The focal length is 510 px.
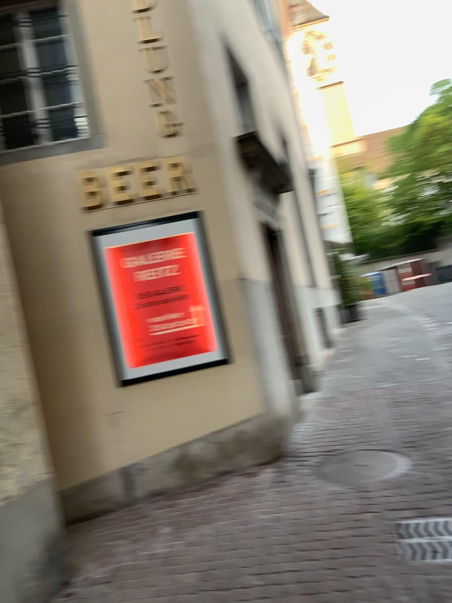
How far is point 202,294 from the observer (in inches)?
185

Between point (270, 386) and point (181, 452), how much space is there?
1.02 meters

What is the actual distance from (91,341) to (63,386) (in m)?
0.47

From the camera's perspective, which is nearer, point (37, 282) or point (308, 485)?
point (308, 485)

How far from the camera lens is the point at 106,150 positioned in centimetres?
470

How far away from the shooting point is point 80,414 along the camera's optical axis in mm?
4531

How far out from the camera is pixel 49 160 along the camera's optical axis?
464 centimetres

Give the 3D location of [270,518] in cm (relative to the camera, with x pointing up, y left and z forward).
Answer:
(-150, -30, 346)

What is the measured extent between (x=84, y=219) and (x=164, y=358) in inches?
58.0

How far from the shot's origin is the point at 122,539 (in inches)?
145

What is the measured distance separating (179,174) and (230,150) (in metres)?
0.57

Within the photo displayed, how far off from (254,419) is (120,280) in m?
1.79

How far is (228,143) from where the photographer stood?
4848 millimetres

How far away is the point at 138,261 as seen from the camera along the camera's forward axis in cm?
474

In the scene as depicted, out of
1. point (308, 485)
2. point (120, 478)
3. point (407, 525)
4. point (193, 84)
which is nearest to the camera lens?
point (407, 525)

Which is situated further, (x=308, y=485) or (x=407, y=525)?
(x=308, y=485)

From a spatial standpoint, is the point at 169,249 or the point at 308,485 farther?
the point at 169,249

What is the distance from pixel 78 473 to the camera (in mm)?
4492

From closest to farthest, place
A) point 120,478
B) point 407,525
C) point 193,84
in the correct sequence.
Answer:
point 407,525 → point 120,478 → point 193,84

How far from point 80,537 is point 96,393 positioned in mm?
1175

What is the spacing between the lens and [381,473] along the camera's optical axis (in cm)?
384

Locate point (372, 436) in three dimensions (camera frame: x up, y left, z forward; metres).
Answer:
(-1.25, -1.34, 4.65)

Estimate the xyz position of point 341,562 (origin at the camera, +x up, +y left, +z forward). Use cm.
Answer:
(-144, -63, 276)
